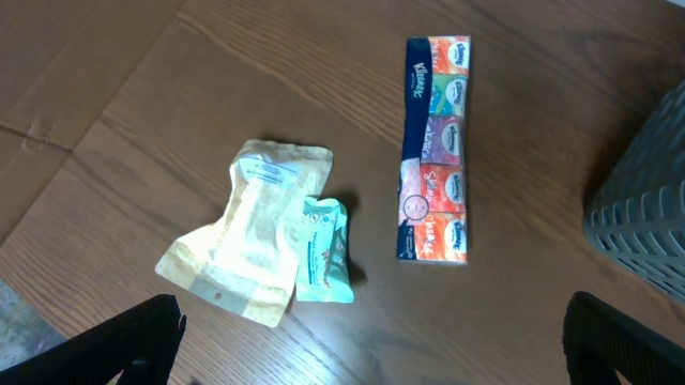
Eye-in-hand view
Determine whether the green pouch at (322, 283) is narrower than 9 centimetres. yes
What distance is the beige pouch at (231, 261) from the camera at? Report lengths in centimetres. It's 42.0 centimetres away.
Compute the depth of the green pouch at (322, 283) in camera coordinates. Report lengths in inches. Maybe 15.4 inches.
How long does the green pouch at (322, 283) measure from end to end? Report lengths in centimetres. I'd say 11.8 centimetres.
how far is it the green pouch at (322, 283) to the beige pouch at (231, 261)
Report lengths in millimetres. 117 millimetres or so.
